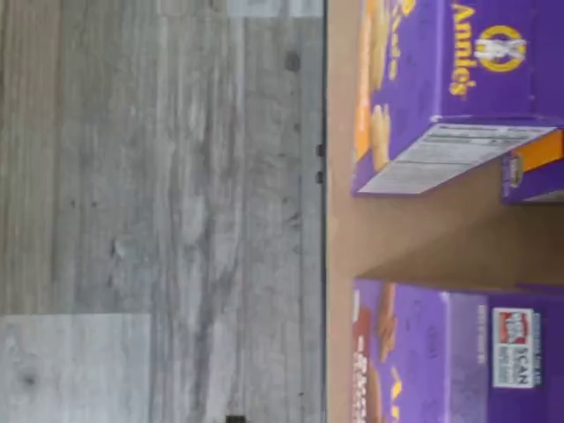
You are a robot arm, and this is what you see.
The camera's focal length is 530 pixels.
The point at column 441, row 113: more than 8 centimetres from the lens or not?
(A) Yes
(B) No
(A) Yes

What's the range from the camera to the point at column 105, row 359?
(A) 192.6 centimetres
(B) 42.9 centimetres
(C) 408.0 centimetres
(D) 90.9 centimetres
(B) 42.9 centimetres

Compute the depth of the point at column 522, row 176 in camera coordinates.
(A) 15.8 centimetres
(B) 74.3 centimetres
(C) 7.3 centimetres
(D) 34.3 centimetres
(D) 34.3 centimetres

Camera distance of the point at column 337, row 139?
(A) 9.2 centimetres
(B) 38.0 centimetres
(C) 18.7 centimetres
(B) 38.0 centimetres

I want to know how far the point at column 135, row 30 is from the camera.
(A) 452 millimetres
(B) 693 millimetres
(A) 452 millimetres

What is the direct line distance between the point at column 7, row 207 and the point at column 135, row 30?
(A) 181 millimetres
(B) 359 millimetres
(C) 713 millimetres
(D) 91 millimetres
(A) 181 millimetres

